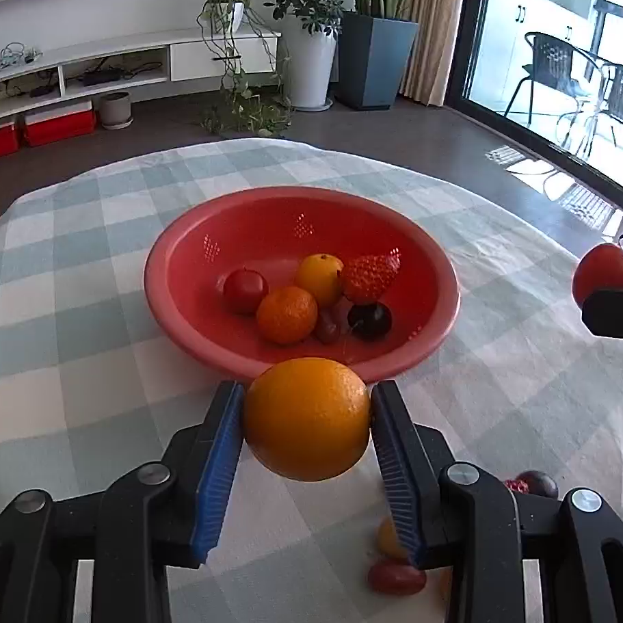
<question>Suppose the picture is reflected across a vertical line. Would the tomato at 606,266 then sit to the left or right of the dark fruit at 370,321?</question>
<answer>left</answer>
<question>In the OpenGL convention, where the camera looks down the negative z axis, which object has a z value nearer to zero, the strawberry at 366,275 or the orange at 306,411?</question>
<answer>the orange</answer>
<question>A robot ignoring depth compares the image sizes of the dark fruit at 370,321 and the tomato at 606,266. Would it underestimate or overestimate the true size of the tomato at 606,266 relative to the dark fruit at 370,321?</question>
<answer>overestimate</answer>
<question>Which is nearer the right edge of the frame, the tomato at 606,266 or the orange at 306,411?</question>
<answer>the tomato</answer>
